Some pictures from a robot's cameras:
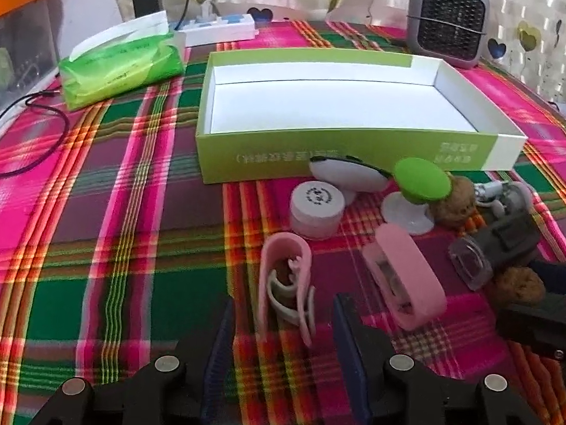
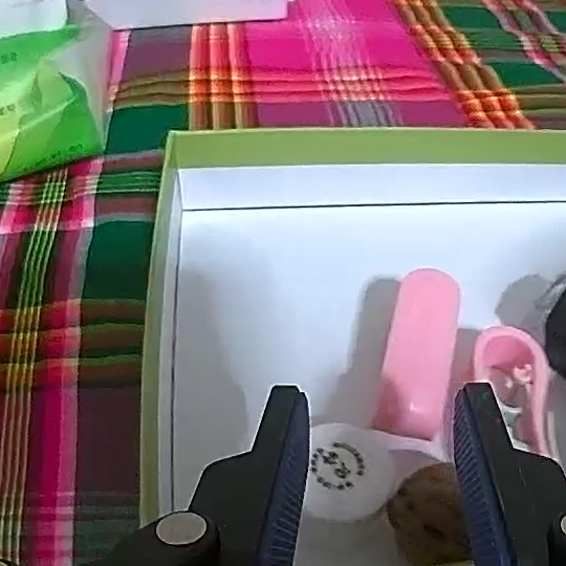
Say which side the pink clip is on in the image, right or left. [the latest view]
right
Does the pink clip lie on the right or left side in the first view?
right
